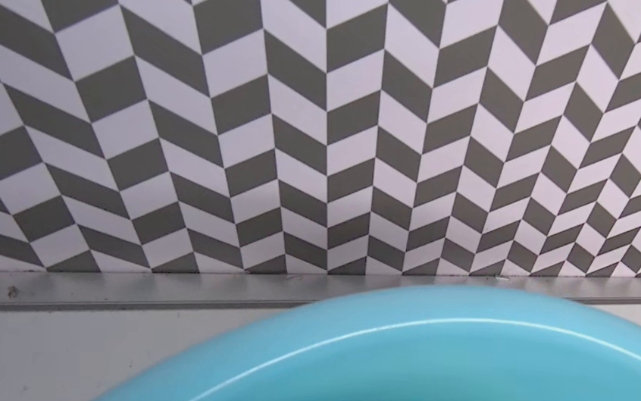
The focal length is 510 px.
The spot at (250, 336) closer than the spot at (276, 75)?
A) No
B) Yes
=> B) Yes
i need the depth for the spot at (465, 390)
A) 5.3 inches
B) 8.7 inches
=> A) 5.3 inches
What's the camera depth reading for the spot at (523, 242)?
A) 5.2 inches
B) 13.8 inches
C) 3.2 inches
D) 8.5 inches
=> B) 13.8 inches
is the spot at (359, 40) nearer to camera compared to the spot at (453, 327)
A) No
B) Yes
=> A) No
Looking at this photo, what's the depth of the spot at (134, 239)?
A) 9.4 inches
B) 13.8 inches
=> B) 13.8 inches
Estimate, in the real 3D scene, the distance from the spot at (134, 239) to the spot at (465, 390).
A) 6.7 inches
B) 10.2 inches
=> B) 10.2 inches
